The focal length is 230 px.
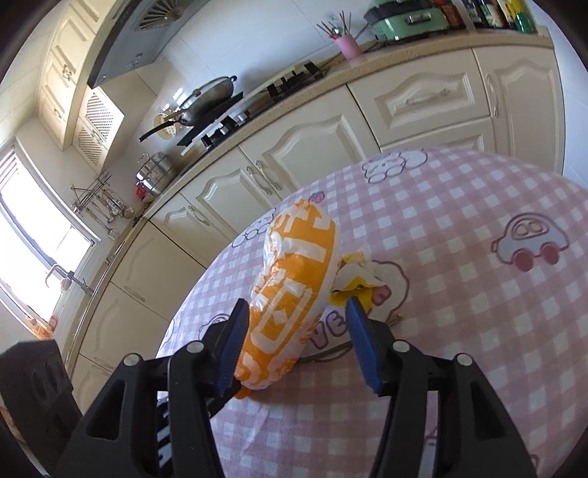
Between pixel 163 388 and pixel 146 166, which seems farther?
pixel 146 166

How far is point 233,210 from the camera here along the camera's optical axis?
3.094 ft

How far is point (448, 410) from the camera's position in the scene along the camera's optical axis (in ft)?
0.16

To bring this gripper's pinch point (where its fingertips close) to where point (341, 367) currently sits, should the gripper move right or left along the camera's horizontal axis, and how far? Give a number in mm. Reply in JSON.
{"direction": "right", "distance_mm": 28}

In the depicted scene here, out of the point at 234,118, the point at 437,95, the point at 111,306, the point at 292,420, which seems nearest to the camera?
the point at 292,420

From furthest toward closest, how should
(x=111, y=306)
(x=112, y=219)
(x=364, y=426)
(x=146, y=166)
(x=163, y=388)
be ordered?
1. (x=112, y=219)
2. (x=146, y=166)
3. (x=111, y=306)
4. (x=364, y=426)
5. (x=163, y=388)

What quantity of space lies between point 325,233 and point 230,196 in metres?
0.82

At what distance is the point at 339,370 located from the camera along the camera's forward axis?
0.13m

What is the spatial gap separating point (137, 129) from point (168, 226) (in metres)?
0.92

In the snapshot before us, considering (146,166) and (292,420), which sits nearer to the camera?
(292,420)

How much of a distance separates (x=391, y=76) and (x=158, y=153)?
4.791 feet

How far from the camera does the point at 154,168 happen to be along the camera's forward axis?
1234 mm

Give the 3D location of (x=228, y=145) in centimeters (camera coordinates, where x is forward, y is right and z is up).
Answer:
(68.9, -22.9, 33.9)

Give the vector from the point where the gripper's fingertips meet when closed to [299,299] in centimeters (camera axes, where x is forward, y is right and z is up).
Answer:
(-0.8, 0.0, 0.8)

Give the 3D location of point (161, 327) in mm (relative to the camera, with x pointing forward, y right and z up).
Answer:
(1038, -747, -449)

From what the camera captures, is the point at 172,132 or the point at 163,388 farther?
the point at 172,132

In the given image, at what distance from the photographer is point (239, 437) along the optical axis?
4.98 inches

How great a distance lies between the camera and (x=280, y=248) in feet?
0.43

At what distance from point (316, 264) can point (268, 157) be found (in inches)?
26.25

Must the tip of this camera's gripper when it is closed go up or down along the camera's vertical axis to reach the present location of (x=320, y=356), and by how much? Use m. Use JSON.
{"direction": "down", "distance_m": 0.040}

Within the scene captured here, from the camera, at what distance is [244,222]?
0.99 m

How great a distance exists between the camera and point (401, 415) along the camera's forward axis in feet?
0.15

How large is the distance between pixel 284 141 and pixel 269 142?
0.05m

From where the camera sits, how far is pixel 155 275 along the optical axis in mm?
1084

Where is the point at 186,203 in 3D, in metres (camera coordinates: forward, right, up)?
(0.954, -0.510, 0.195)

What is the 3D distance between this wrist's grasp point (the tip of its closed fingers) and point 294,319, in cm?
0.9

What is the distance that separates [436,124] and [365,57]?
0.31 m
